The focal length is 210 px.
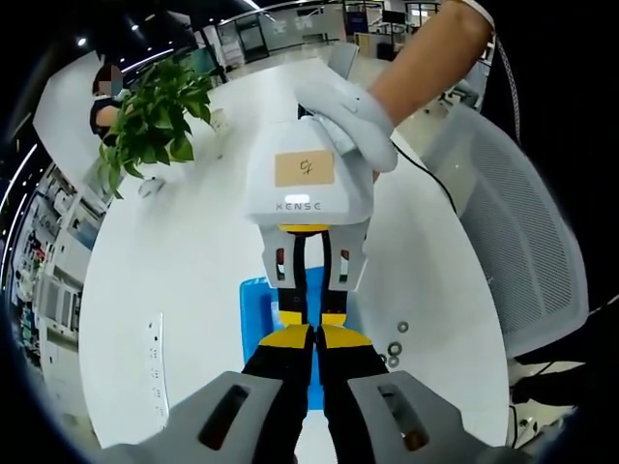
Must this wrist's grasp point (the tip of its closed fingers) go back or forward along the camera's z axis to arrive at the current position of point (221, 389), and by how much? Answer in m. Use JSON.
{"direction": "back", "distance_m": 0.070}

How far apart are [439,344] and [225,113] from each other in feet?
3.29

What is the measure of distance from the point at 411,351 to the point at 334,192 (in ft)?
0.81

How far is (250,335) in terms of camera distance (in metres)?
0.22

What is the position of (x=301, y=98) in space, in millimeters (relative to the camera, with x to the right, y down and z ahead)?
(-6, -66, 85)

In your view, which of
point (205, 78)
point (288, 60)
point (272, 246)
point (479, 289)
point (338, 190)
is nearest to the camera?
point (338, 190)

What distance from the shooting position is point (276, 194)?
87 mm

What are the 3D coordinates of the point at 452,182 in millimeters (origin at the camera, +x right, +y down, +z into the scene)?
(285, -104, 342)

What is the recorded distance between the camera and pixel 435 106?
5.896 feet

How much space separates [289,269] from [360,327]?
149mm

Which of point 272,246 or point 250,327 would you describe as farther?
point 250,327

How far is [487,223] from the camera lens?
27.4 centimetres

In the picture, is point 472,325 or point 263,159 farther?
point 472,325

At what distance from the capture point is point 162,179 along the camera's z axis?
1.629ft

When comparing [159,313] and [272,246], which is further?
[159,313]

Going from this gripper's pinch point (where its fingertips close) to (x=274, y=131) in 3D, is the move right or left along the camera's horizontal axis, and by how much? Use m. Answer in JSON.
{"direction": "left", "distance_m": 0.023}

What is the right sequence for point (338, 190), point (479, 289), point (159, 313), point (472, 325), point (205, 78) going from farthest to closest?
point (205, 78)
point (159, 313)
point (479, 289)
point (472, 325)
point (338, 190)

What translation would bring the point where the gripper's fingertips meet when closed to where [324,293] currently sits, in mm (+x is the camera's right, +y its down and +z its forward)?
(5, -8, 49)

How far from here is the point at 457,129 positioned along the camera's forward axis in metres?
0.29

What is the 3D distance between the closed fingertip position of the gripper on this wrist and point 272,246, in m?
0.08

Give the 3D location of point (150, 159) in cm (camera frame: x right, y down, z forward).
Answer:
(-36.2, -16.2, 32.4)

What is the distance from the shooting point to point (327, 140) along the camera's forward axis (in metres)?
0.09

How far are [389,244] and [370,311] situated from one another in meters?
0.11

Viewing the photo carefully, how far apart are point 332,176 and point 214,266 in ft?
1.04

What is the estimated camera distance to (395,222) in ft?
1.04

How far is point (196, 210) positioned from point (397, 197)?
0.43 meters

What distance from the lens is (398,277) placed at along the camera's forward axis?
26.9 centimetres
